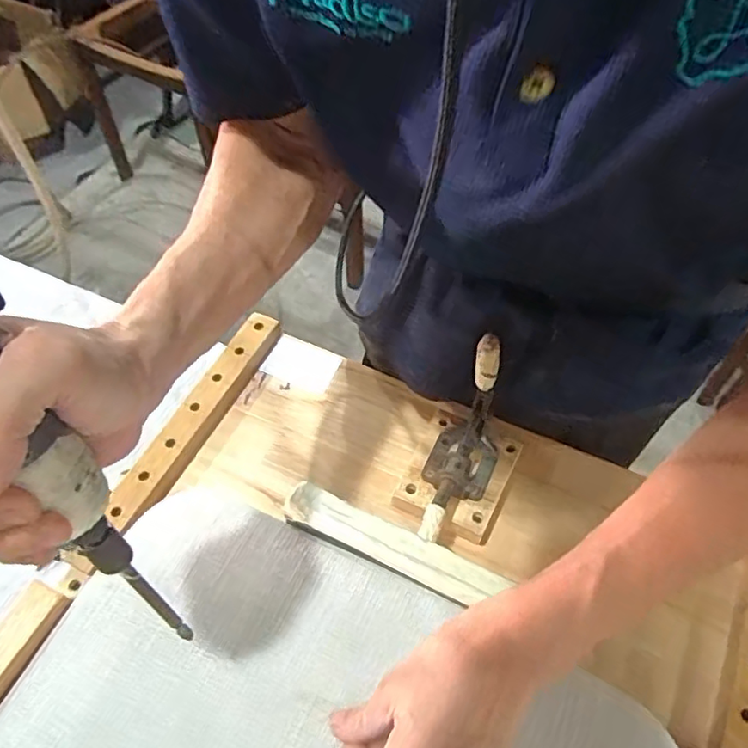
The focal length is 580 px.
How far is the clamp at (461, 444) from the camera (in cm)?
46.7
